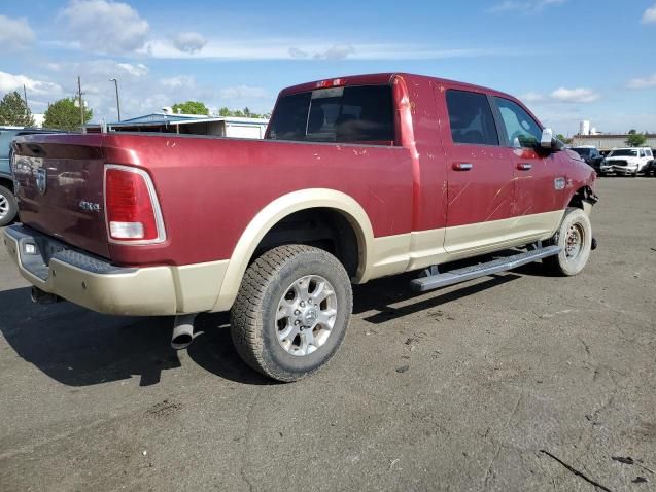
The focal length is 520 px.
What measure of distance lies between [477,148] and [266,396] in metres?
2.70

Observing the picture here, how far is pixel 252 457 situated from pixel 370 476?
575mm

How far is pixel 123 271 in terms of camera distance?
8.33ft

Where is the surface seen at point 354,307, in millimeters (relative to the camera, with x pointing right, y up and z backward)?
(249, -569, -4804)

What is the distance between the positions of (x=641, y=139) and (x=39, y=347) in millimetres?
89161

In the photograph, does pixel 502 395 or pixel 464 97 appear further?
pixel 464 97

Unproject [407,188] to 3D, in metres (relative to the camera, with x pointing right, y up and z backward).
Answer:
(0.57, 0.41, -3.71)

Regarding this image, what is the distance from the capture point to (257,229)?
2891mm

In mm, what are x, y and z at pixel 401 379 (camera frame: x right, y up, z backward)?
(472, -859, -3332)

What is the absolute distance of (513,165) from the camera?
185 inches

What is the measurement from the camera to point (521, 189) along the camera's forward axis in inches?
190

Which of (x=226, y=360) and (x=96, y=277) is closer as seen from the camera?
(x=96, y=277)

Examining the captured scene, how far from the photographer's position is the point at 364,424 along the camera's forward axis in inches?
110

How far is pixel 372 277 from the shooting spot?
3.72 metres

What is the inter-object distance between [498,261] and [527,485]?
2.68 meters

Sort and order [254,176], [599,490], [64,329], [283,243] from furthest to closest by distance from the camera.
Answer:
[64,329] > [283,243] > [254,176] > [599,490]

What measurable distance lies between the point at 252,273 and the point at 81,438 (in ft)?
4.04

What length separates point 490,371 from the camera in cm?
347

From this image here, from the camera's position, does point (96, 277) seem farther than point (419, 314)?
No

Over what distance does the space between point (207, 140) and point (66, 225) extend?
104cm

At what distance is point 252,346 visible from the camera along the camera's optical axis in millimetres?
2997

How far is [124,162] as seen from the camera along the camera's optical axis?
2.45 m

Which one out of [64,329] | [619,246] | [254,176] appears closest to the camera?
[254,176]
